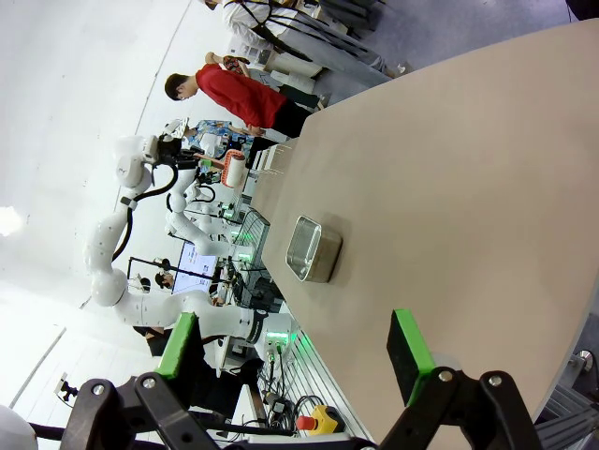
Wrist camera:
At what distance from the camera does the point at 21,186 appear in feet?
About 12.1 feet.
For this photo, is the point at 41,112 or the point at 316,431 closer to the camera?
The point at 316,431.
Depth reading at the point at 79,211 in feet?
About 13.2 feet.
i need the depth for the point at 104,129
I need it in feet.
About 13.1 feet.
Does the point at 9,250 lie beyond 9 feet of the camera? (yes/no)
Yes.
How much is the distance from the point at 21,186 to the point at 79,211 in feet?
About 3.6 feet.
